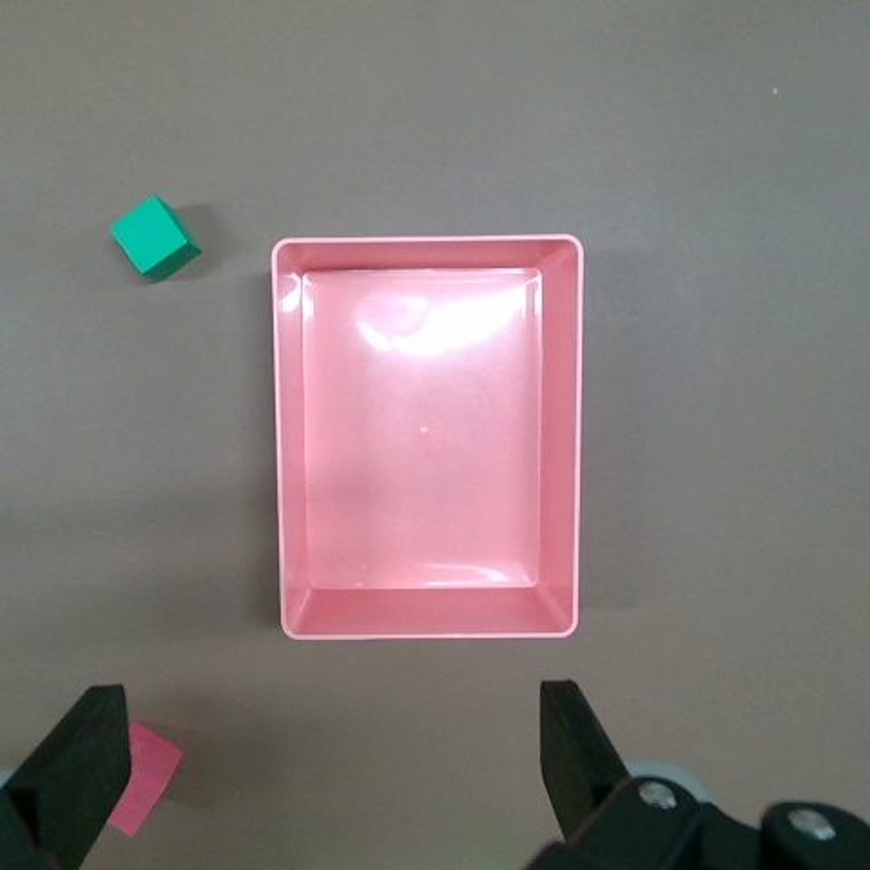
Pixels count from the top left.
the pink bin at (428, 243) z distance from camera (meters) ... 0.56
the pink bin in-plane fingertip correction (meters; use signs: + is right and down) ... +0.05, -0.17
